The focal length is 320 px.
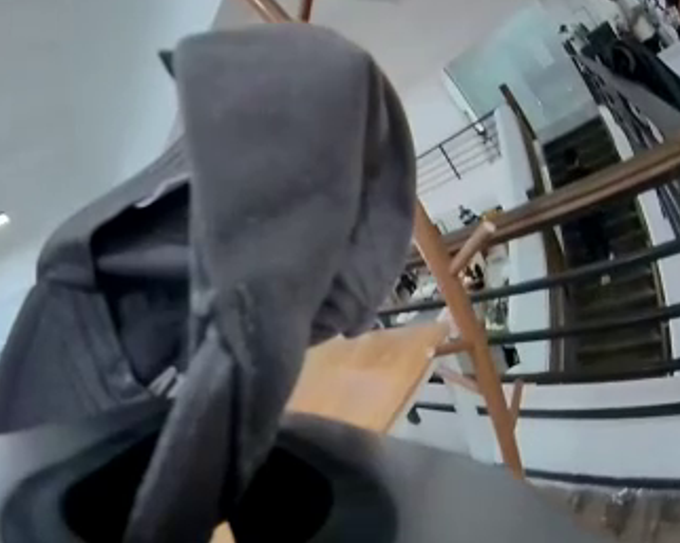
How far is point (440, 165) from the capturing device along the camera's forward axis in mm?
6830

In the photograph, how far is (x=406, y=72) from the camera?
627.1 cm

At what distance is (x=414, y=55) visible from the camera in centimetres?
600.0

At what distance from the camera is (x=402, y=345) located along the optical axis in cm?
117.4

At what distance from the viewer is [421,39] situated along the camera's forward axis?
5.679 meters

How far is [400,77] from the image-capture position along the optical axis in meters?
6.293

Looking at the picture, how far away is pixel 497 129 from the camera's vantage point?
5.973m

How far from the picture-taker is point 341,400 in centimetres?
110.5

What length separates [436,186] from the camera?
7.069m
